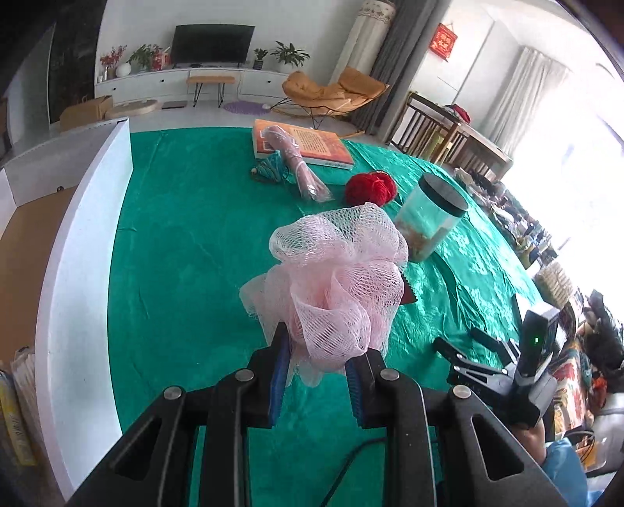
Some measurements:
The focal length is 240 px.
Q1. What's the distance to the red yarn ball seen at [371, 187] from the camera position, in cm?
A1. 35.7 centimetres.

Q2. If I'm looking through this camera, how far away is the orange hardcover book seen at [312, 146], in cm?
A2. 45.8 centimetres.

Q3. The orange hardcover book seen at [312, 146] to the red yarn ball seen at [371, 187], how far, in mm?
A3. 187 millimetres.

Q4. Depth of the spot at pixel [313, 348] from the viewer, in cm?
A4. 10.0 centimetres.

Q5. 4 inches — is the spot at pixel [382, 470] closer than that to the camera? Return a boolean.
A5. False

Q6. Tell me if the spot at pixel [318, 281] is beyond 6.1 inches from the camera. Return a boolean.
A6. False

